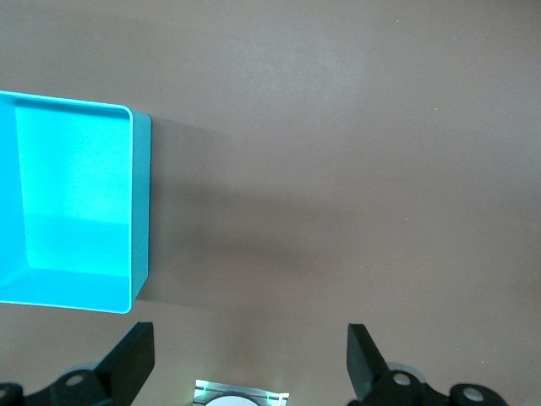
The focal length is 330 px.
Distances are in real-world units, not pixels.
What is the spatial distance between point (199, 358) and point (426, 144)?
0.594 meters

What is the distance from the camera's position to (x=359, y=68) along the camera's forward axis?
52.7cm

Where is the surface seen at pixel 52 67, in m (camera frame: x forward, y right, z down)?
(0.523, -0.355, -0.224)

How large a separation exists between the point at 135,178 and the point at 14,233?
26.6 centimetres

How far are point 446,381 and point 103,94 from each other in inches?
33.83

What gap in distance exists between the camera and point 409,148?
55.9 centimetres

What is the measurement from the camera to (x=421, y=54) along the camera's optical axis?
1.712ft

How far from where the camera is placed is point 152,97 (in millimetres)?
536

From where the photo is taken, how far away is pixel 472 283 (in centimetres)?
62.4

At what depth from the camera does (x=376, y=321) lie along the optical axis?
2.111ft

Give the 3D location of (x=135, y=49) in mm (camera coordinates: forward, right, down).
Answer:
(517, -219, -250)

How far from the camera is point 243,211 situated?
0.585 m

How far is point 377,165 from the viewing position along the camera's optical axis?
0.566 m

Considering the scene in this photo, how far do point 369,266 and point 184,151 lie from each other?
0.395 m

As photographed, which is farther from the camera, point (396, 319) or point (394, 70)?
point (396, 319)

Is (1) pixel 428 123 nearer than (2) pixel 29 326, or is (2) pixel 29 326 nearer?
(1) pixel 428 123
